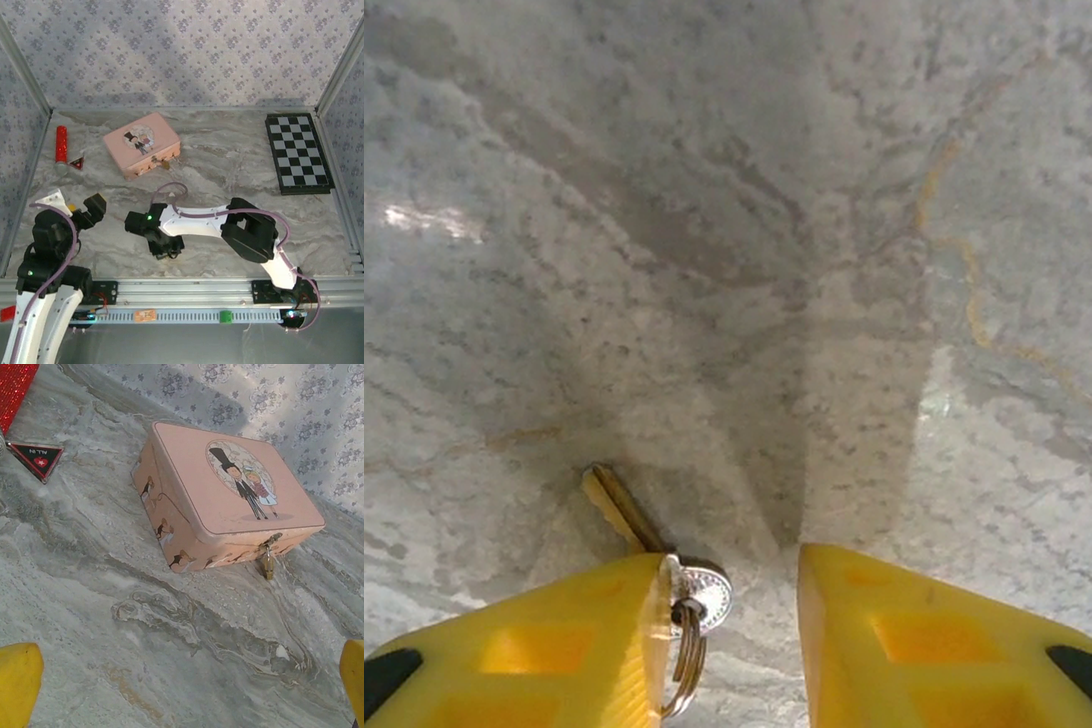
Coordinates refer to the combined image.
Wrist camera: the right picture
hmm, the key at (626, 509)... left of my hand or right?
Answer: Left.
